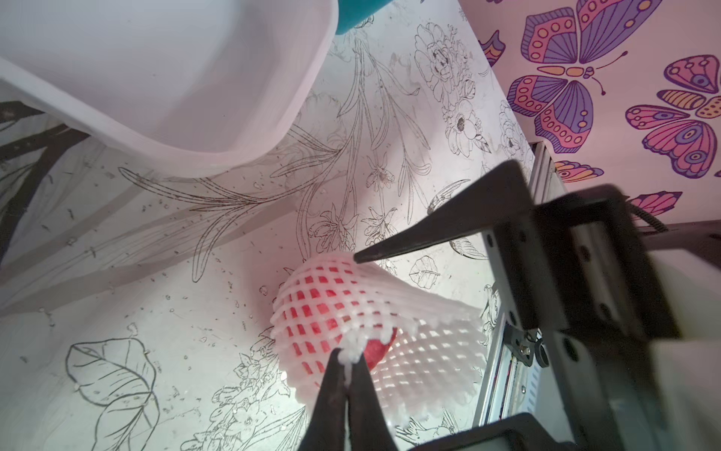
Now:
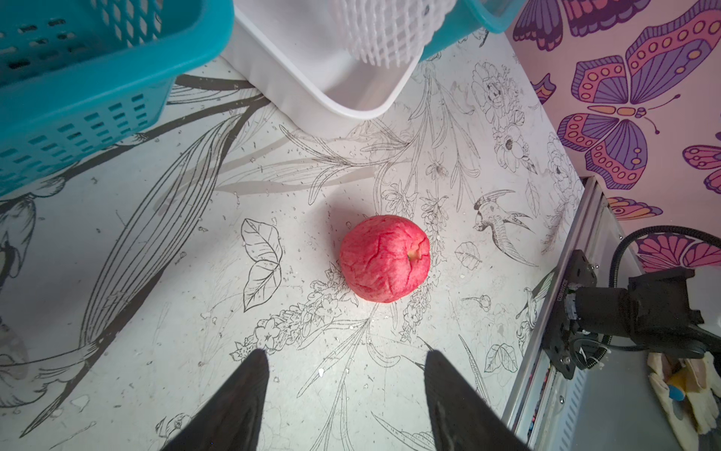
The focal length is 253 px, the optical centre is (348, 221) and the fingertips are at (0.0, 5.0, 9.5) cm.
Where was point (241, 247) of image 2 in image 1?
[72, 395]
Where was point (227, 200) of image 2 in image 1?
[26, 327]
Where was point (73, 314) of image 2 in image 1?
out of view
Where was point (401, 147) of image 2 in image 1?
[330, 157]
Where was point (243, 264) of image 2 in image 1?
[80, 419]
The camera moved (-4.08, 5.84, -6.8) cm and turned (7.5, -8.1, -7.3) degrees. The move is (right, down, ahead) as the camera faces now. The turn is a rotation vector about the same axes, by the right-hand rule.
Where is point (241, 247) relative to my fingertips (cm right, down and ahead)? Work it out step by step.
Same point in image 1: (72, 395)
Lens distortion: small
Corrected for the turn = (72, 395) rotated by (-7.5, 8.1, 7.3) degrees = (102, 385)
Shift in x = 102 − 241 = -139 px
Pixels from centre = 102 − 348 = -246 px
Depth = (focal length × move right − pixels from centre × move ahead) ÷ shift = (253 × (-4.08) − (-246) × (-6.8)) ÷ (-139) = (-1032.24 − 1672.8) ÷ (-139) = -2705.04 ÷ (-139) = 19.5 cm
Right of the camera = (x − centre x) × depth ÷ focal length = (241 − 348) × 19.5 ÷ 253 = -8.2 cm
Down from the camera = (y − centre y) × depth ÷ focal length = (247 − 221) × 19.5 ÷ 253 = 2.0 cm
Offset = (right, down, depth) − fingertips = (-8.2, 2.0, 19.5) − (0.0, 5.0, 9.5) = (-8.2, -3.0, 10.0) cm
Between the fingers? no
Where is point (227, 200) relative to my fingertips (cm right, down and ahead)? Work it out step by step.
Same point in image 1: (26, 327)
Lens distortion: small
Corrected for the turn = (26, 327) rotated by (-7.5, 8.1, 7.3) degrees = (83, 312)
Shift in x = 83 − 227 = -144 px
Pixels from centre = 83 − 348 = -265 px
Depth = (focal length × move right − pixels from centre × move ahead) ÷ shift = (253 × (-4.08) − (-265) × (-6.8)) ÷ (-144) = (-1032.24 − 1802) ÷ (-144) = -2834.24 ÷ (-144) = 19.7 cm
Right of the camera = (x − centre x) × depth ÷ focal length = (227 − 348) × 19.7 ÷ 253 = -9.4 cm
Down from the camera = (y − centre y) × depth ÷ focal length = (200 − 221) × 19.7 ÷ 253 = -1.6 cm
Offset = (right, down, depth) − fingertips = (-9.4, -1.6, 19.7) − (0.0, 5.0, 9.5) = (-9.4, -6.6, 10.2) cm
Between the fingers? no
